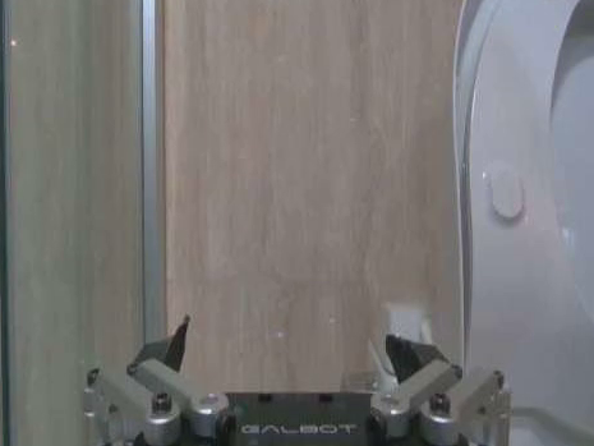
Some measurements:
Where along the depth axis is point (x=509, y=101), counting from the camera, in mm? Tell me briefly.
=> From the lens, point (x=509, y=101) is about 435 millimeters away.
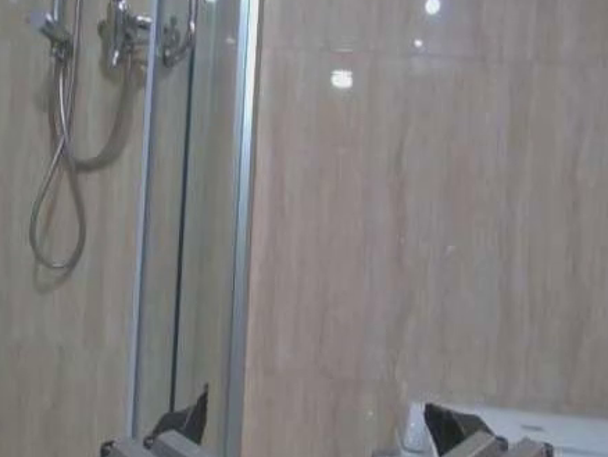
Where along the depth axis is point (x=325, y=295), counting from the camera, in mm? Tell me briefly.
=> From the lens, point (x=325, y=295) is about 1021 millimeters away.
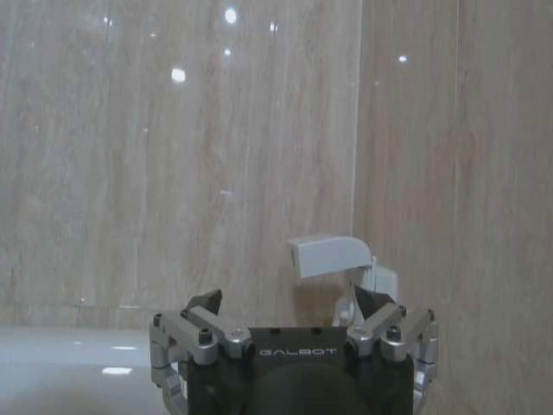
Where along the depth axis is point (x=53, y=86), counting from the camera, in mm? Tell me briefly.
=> From the lens, point (x=53, y=86) is about 439 millimeters away.
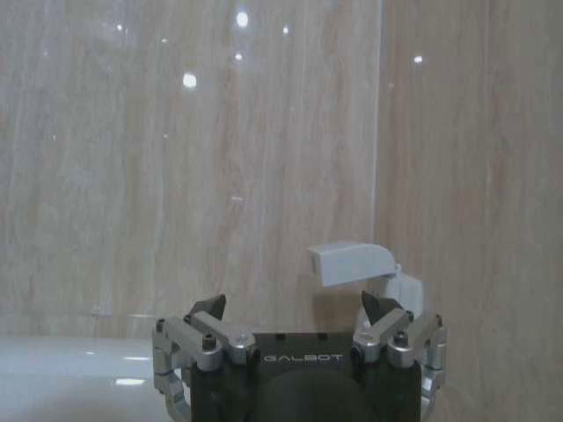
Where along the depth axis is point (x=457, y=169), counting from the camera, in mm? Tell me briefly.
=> From the lens, point (x=457, y=169) is about 387 millimeters away.
